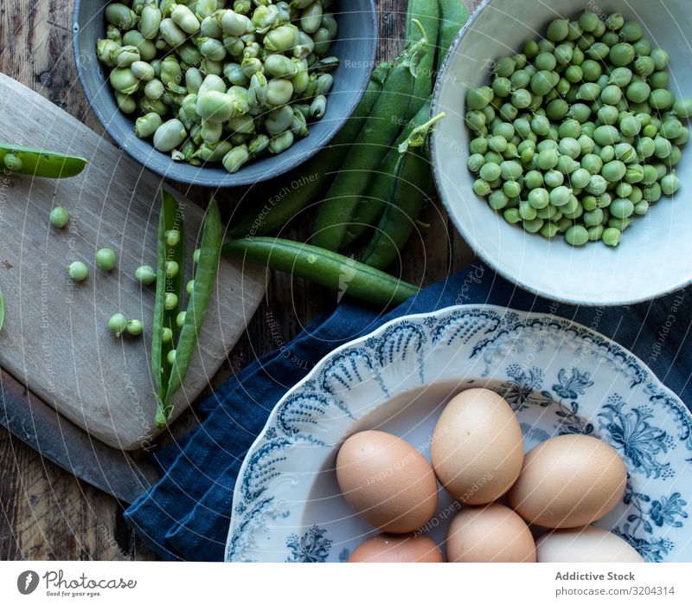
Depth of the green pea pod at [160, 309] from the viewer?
It's roughly 472 mm from the lens.
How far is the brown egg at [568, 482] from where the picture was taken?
About 437 mm from the camera.
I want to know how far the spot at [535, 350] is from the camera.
465 mm from the camera.
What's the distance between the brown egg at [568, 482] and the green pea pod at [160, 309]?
approx 201 mm
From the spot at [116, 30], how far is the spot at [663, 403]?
My estimate is 302 mm.
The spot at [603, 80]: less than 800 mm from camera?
Yes.
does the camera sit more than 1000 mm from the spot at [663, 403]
No.
